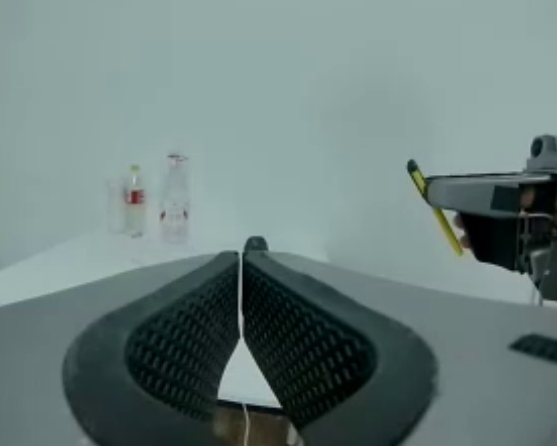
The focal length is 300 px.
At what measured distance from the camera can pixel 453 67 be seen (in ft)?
2.806

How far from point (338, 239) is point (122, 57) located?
1.002 m

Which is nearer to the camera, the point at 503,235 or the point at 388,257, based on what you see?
the point at 503,235

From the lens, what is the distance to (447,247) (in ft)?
3.381

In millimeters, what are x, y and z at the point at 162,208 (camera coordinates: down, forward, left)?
(-32, 986, 380)

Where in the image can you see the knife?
[447, 229]

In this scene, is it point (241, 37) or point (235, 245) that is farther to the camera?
point (235, 245)

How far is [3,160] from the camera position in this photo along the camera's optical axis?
105.8 centimetres

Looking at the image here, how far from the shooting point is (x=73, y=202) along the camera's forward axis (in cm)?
107.3

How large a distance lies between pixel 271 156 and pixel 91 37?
0.849 metres

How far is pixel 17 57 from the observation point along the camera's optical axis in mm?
920

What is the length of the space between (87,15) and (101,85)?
32.1cm

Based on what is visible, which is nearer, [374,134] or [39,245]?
[374,134]

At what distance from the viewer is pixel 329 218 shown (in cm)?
102.1

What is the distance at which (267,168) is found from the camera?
3.226 ft

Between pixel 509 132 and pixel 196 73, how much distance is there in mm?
1099

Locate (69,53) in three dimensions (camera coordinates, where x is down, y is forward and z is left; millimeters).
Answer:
(-616, 904, 840)

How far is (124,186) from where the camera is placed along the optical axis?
0.987m
